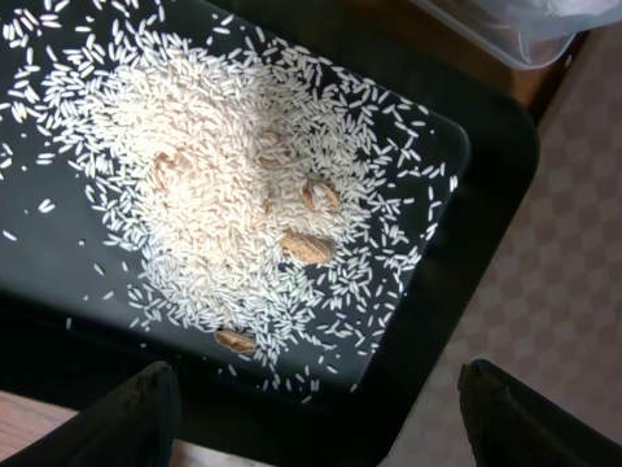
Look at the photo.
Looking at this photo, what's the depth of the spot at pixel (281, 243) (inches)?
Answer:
Roughly 8.0 inches.
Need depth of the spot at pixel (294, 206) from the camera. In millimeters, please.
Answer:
198 millimeters.
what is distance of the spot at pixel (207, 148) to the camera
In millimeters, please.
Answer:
Approximately 184 millimeters.
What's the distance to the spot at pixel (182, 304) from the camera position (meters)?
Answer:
0.207 meters.
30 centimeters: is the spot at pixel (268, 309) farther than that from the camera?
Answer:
no
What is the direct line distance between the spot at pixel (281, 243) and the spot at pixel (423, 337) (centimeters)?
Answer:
I get 8.3 centimeters.
